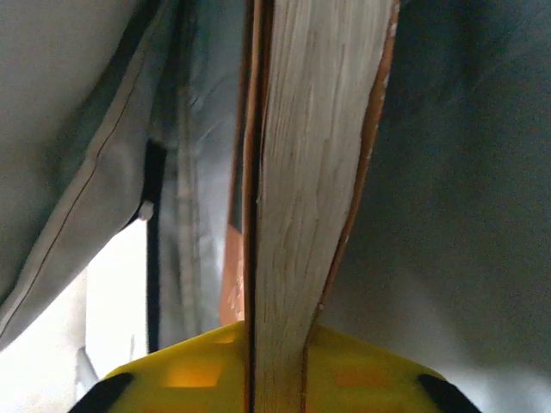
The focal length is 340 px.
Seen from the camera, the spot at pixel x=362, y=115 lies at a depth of 0.064 m.
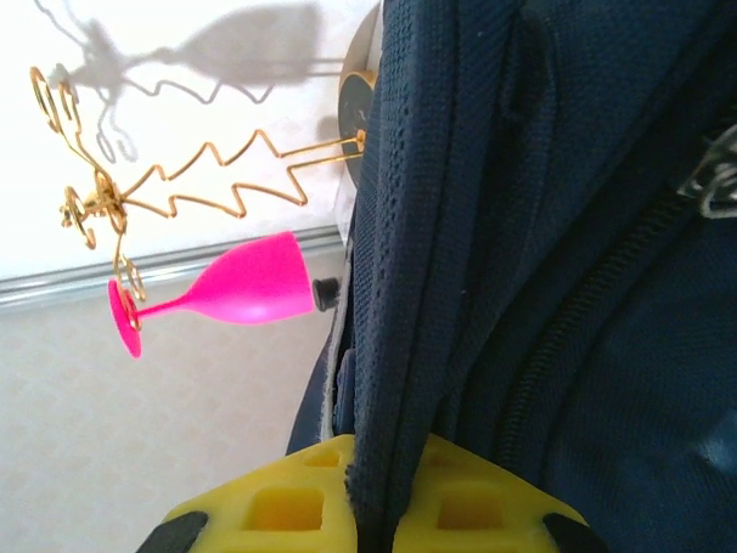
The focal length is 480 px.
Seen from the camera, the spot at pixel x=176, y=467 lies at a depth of 0.680 m.
